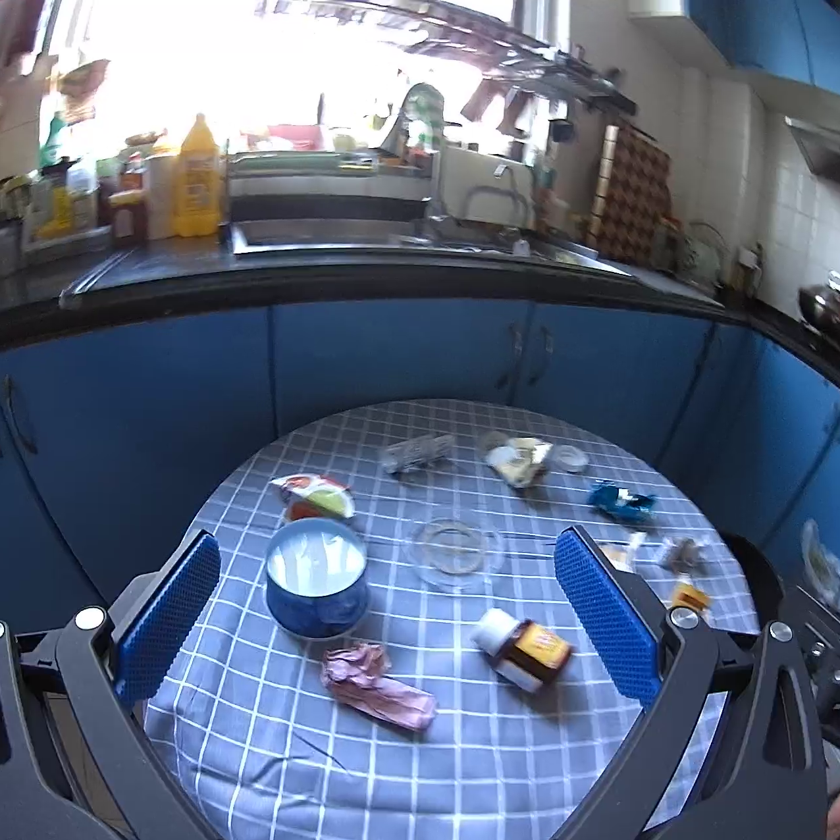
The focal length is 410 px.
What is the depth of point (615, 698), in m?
0.22
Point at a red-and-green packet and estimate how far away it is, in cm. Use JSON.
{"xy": [316, 498], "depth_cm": 33.5}
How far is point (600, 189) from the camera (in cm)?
92.5
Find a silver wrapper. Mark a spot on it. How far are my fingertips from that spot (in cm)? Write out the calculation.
Where the fingertips would meet: pixel (385, 531), depth ≈ 13.1 cm
Silver wrapper: pixel (418, 453), depth ≈ 41.7 cm
Forward = object depth - fingertip depth = 41.7 - 13.1 = 28.6 cm
Right of the fingertips ≈ 3.3 cm
Down from the fingertips ≈ -0.6 cm
Straight-line distance = √(forward² + right² + down²) = √(28.6² + 3.3² + (-0.6)²) = 28.8 cm
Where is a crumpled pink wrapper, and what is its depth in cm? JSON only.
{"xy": [375, 679], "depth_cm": 22.3}
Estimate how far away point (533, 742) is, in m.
0.20
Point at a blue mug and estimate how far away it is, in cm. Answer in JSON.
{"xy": [317, 586], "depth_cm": 24.8}
